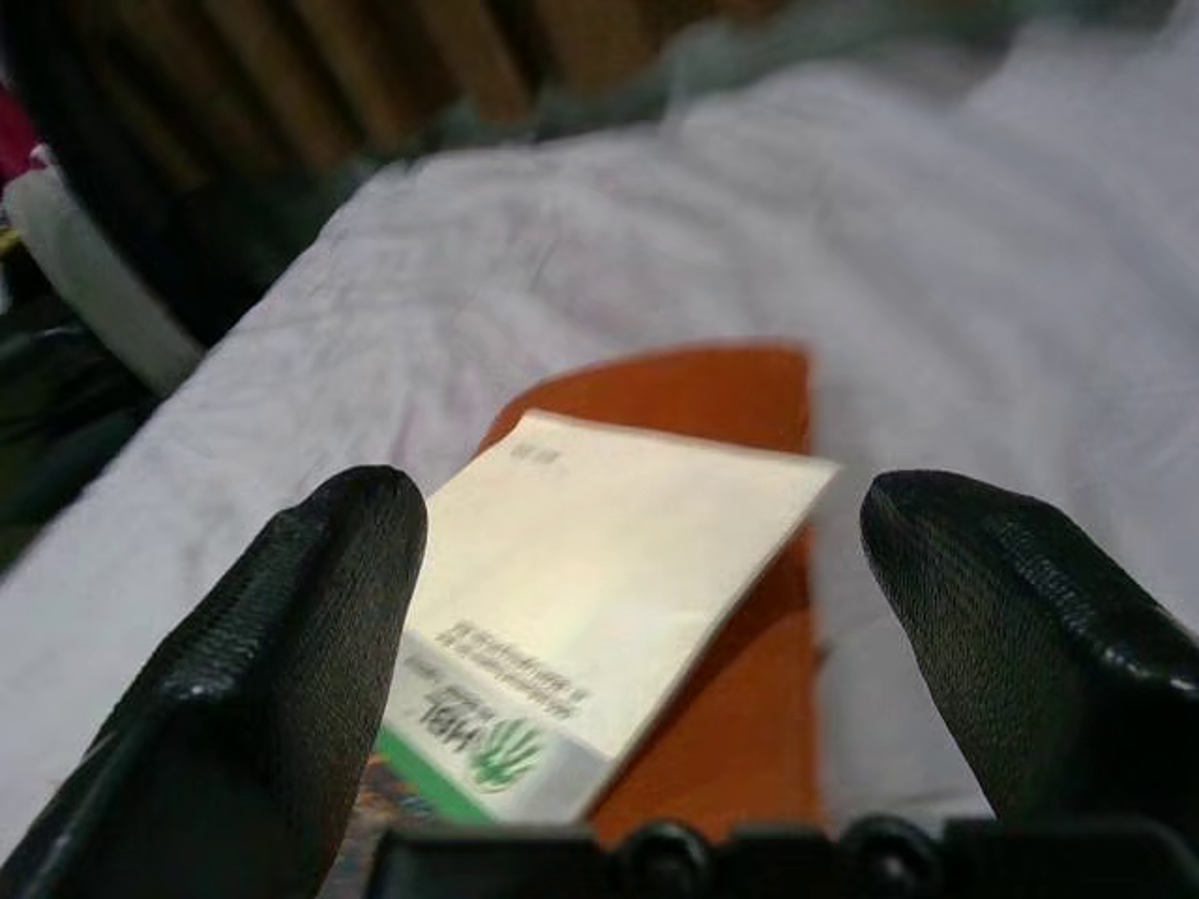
Edge to edge, the green handprint logo spans 26mm.
The distance between the lens and the green handprint logo is 255mm.
